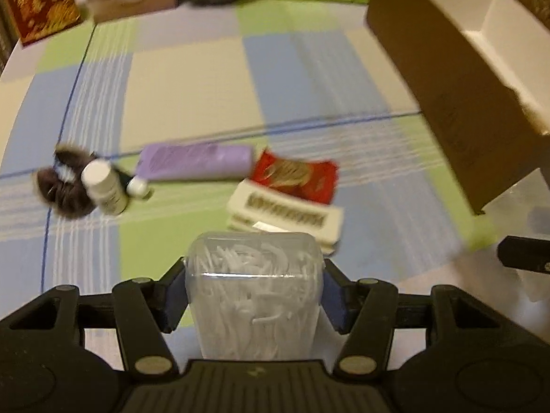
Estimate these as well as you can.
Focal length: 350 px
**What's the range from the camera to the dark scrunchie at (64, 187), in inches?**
Maybe 10.5in.

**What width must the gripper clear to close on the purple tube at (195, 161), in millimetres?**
33mm

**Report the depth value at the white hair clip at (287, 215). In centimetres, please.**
Close to 25.8cm.

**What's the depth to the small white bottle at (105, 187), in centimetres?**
25.5cm.

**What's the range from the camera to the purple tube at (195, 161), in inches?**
The depth is 11.7in.

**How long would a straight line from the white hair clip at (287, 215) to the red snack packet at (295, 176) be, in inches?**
approx 1.5in

